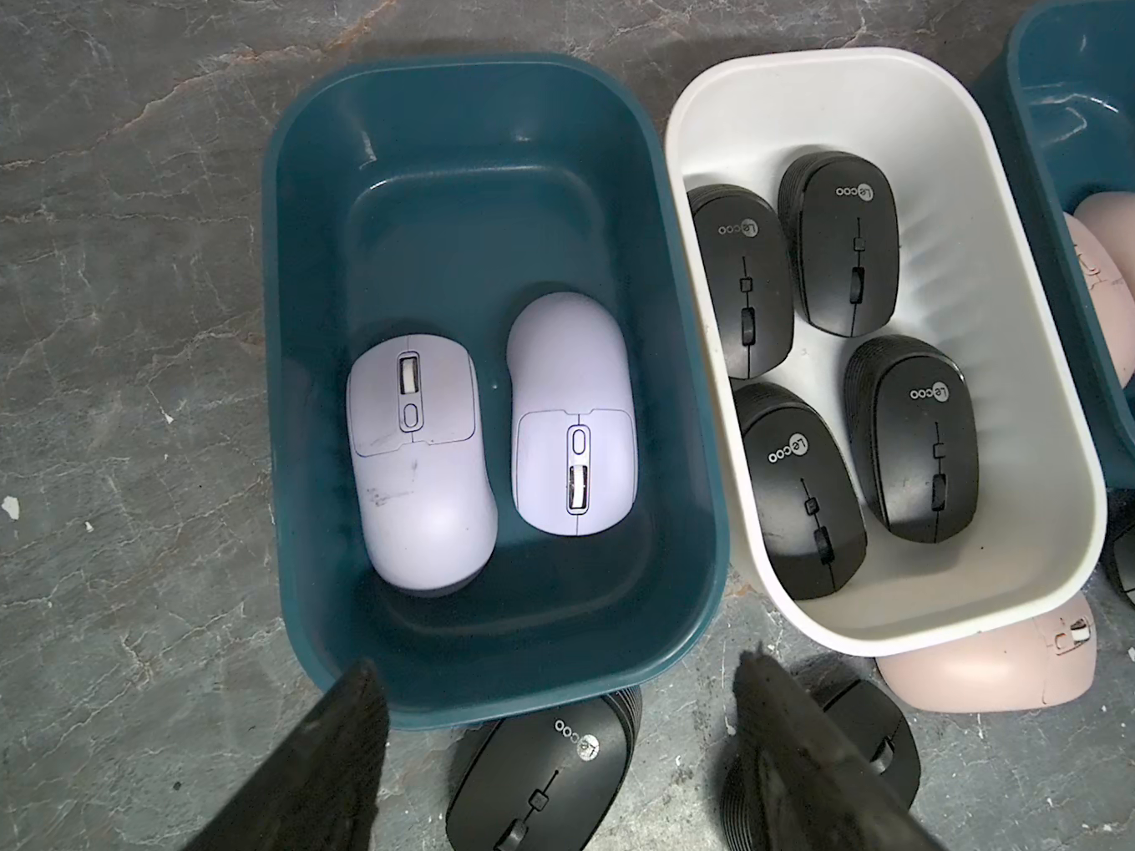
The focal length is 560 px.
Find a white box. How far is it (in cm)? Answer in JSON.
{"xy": [874, 103], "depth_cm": 29.3}
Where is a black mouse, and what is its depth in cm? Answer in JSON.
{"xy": [834, 201], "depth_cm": 29.1}
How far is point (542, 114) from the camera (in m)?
0.272
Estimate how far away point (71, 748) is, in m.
0.235
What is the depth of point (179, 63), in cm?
29.7
